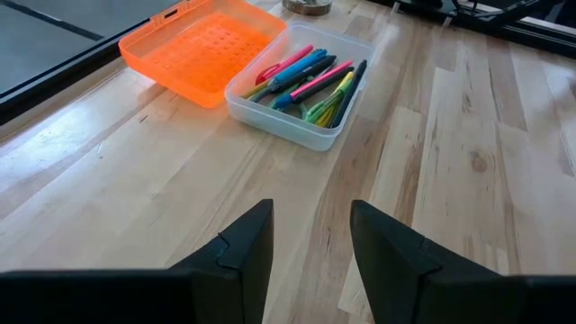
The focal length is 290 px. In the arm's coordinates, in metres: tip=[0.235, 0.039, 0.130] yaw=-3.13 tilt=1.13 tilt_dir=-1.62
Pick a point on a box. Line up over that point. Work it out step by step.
Box: pixel (306, 130)
Spot straight below the gripper: below the picture
Offset right in the picture: about 0.017 m
Offset up in the picture: about 0.165 m
Picture right, in the arm's axes = (cos(yaw), sin(yaw)) = (cos(-3.13), sin(-3.13)) = (-1.000, -0.012)
Picture up, in the arm's axes = (-sin(yaw), cos(yaw)) = (0.012, -1.000)
Move = offset right * picture right + offset up * picture up = 0.017 * (-1.000, -0.012) + 0.165 * (0.012, -1.000) = (-0.015, -0.165) m
Goal = tip + move = (0.235, 0.039) + (-0.015, -0.165) = (0.220, -0.126) m
Distance to move = sqrt((-0.015)^2 + (-0.165)^2) = 0.166 m
Lined up already (within 0.02 m)? 0.166 >= 0.02, so no
